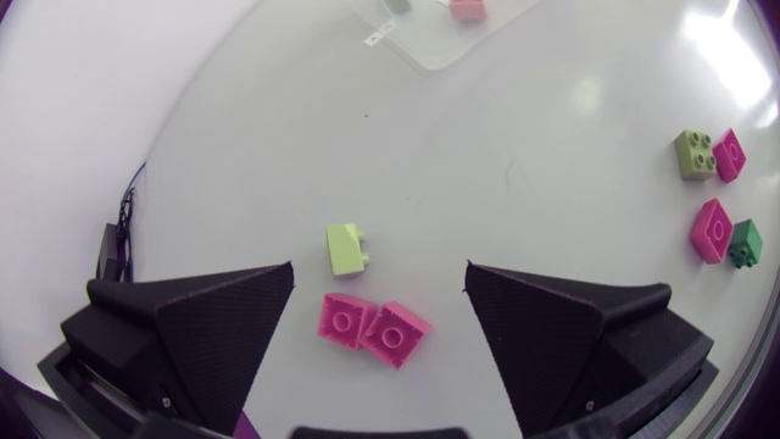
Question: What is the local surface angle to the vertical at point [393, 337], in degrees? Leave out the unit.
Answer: 88

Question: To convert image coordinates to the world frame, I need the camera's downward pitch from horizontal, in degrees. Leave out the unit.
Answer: 66

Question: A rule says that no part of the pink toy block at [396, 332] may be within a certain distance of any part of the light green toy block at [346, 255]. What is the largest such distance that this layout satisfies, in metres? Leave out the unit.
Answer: 0.024

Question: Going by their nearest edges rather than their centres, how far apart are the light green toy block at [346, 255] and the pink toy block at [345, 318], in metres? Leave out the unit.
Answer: 0.015

